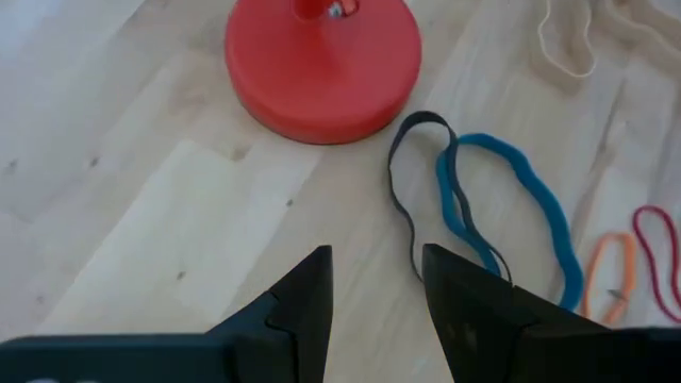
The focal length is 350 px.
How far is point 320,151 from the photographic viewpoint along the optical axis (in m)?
0.248

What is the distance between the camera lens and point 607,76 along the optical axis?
11.32 inches

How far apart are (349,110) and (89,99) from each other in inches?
7.33

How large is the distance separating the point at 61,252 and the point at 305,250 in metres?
0.154

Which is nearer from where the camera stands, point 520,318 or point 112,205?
point 520,318

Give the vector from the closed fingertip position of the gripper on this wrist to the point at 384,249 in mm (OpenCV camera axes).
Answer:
(18, 18, 124)

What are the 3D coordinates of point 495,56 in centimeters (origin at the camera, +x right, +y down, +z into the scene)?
(12.6, -11.5, 28.3)

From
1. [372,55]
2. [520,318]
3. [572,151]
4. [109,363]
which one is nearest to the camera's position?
[109,363]

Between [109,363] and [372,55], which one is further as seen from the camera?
[372,55]

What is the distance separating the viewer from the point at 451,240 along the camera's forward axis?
0.784ft

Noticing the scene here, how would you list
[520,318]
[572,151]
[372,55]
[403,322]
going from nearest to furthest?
[520,318] < [403,322] < [372,55] < [572,151]

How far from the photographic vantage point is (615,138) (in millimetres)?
272

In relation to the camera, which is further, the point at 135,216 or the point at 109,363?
the point at 135,216

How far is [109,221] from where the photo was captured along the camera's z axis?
0.731ft

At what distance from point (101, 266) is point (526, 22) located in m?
0.375

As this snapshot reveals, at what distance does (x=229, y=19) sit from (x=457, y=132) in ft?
0.613

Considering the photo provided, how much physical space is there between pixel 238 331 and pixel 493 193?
233 mm

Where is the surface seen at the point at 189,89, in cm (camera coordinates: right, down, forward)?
(-11.3, -7.8, 25.2)

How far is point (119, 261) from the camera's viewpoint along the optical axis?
21.7 cm

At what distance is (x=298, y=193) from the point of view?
0.239 metres

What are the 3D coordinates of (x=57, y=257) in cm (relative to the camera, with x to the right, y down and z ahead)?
(-18.0, 3.9, 21.4)

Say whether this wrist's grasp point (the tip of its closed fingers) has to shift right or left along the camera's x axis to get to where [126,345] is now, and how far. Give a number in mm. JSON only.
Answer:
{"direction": "left", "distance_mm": 32}

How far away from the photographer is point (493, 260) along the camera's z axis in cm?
23.6

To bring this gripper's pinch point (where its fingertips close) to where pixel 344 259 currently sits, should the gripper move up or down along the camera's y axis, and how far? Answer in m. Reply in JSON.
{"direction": "down", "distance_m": 0.023}

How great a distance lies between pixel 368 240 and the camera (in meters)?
0.234

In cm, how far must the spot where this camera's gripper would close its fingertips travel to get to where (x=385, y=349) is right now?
13.4

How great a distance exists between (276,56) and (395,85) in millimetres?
85
